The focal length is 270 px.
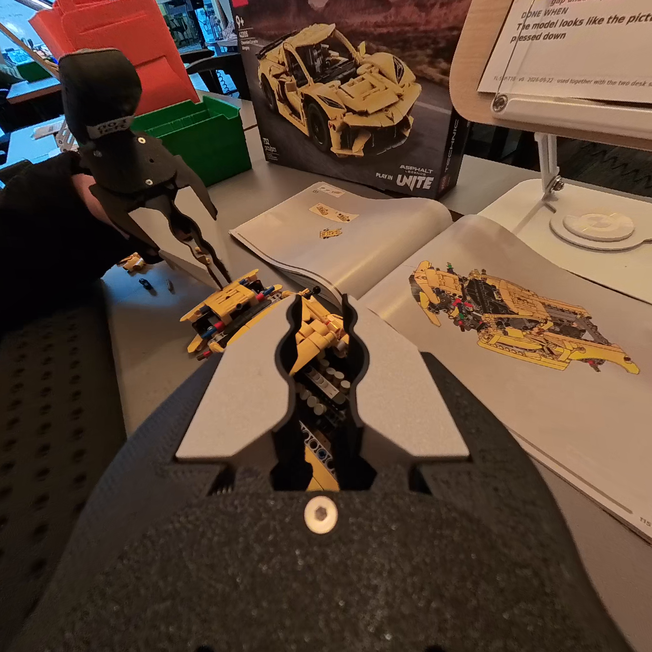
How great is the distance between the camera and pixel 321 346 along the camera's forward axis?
7.51 inches

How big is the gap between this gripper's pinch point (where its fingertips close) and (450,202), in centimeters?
33.9

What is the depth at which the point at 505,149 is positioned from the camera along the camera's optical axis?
171.7 cm

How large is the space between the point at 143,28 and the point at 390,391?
3.904 feet

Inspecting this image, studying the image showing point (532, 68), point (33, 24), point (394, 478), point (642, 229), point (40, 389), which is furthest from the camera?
point (33, 24)

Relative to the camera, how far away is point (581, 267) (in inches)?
11.03

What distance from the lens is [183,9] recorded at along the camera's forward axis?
123.38 inches

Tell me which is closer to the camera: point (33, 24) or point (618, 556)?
point (618, 556)

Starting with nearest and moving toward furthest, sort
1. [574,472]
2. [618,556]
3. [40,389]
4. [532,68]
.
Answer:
[618,556]
[574,472]
[532,68]
[40,389]

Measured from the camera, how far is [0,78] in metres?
2.17

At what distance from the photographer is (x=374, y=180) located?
1.437ft

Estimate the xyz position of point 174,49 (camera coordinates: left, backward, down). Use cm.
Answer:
(45.3, -81.9, -82.7)

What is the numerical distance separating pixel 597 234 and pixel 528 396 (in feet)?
0.72

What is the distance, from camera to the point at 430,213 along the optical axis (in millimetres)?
329

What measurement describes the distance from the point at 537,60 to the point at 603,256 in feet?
0.64

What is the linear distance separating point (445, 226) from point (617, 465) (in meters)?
0.27

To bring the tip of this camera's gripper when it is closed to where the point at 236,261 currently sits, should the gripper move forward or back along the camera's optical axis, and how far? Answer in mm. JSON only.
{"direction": "forward", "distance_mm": 227}

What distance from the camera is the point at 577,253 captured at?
0.959ft

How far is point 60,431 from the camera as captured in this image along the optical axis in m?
0.23

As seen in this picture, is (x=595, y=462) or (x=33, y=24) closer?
(x=595, y=462)

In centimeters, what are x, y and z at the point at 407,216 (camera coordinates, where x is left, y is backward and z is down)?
(-9.8, -32.9, -13.1)

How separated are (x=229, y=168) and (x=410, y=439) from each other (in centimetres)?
63.1

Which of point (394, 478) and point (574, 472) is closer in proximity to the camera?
point (394, 478)

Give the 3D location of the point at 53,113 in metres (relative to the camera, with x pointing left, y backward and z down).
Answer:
(2.328, -2.334, -1.815)

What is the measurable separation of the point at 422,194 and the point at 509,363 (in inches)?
10.99

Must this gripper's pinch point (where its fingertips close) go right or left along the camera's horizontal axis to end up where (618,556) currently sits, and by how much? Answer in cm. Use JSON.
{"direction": "right", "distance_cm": 16.4}

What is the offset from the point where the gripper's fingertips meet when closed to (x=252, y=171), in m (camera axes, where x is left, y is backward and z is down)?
(0.150, -0.413, -0.304)
